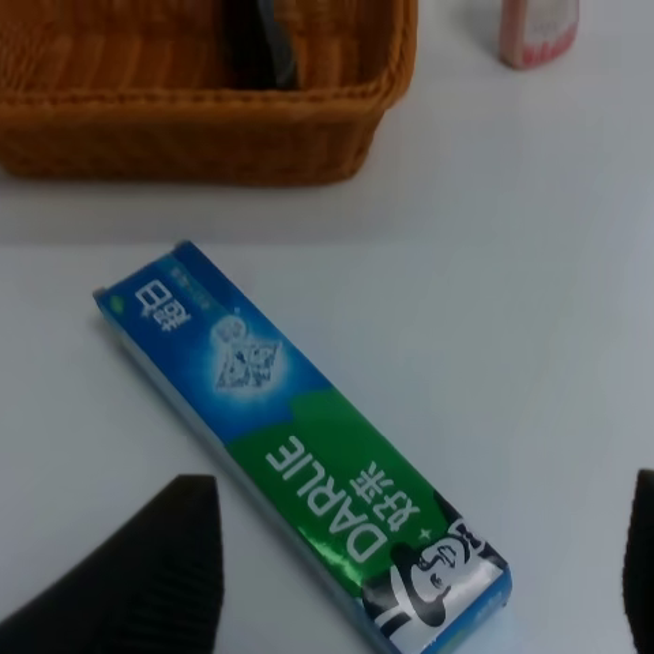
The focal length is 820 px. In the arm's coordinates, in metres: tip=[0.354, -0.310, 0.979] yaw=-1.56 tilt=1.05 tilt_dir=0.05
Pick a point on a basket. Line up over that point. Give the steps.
Basket: pixel (91, 116)
Going straight down, the gripper lands: below the image
Error right in the image ~ -0.171 m
Error up in the image ~ 0.298 m
Image right, in the arm's axes = (cos(yaw), sin(yaw)) = (cos(-1.56), sin(-1.56)) = (0.011, -1.000)
Image up, in the arm's axes = (-sin(yaw), cos(yaw)) = (1.000, 0.011)
Move = error right * image right + error up * image up = -0.171 * (0.011, -1.000) + 0.298 * (1.000, 0.011) = (0.296, 0.174) m
New position = tip + move = (0.354, -0.310) + (0.296, 0.174) = (0.650, -0.136) m
Length of the move = sqrt(0.296**2 + 0.174**2) = 0.343 m
Lined up before moving (within 0.02 m)? 0.343 >= 0.02, so no
